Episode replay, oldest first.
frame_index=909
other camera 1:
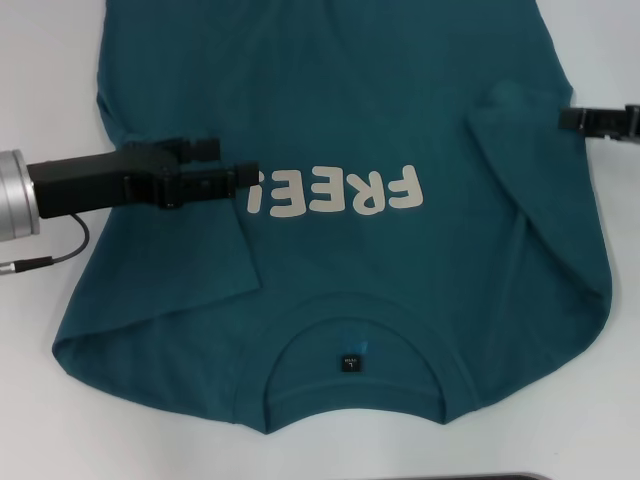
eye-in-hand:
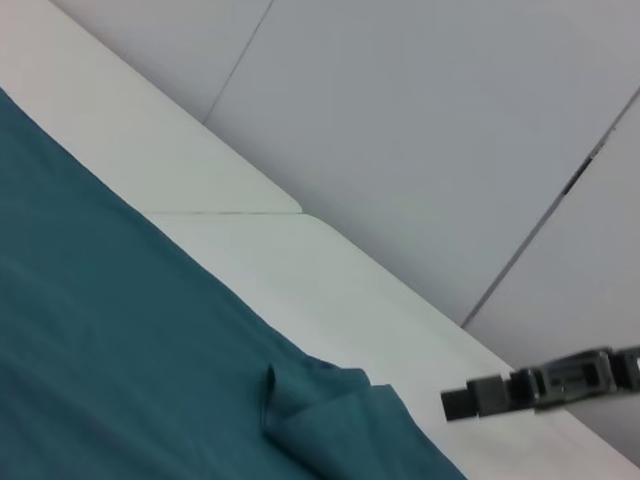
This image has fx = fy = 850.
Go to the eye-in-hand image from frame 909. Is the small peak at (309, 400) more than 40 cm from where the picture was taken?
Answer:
yes
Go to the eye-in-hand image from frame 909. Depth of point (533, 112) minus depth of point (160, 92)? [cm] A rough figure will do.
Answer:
-14 cm
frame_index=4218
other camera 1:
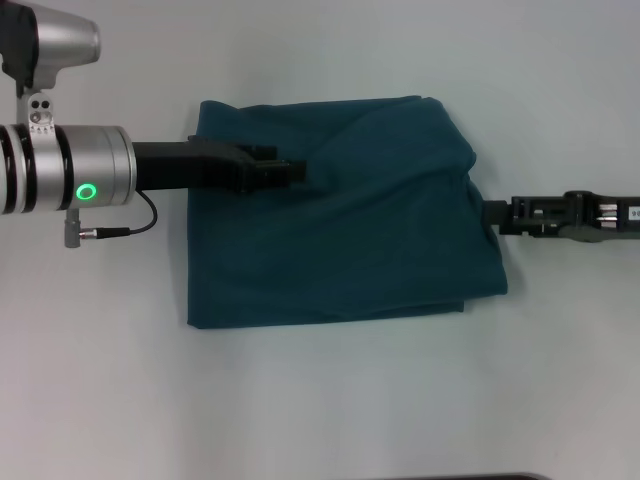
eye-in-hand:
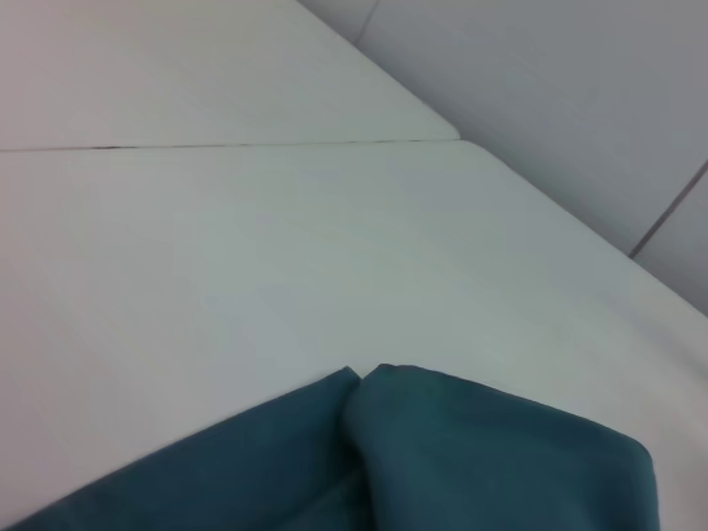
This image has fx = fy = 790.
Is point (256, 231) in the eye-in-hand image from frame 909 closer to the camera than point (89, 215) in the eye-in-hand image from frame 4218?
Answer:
no
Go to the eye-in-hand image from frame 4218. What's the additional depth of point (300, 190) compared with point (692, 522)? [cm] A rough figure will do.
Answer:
9 cm
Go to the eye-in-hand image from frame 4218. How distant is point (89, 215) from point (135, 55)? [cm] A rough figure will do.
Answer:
23 cm
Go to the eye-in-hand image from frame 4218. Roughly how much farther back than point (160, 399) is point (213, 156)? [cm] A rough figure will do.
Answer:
19 cm
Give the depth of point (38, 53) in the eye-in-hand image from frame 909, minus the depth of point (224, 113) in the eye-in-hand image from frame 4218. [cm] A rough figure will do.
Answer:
29 cm
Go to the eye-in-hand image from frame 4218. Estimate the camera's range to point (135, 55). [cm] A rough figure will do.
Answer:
57 cm
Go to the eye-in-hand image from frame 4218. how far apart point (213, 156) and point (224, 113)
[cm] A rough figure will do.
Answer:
8 cm
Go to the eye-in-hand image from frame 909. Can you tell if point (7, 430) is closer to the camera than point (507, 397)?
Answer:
yes
